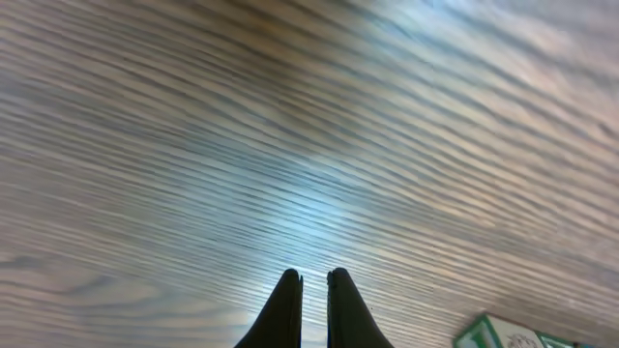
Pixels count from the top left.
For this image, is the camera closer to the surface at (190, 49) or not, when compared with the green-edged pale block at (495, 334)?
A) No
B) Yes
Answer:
B
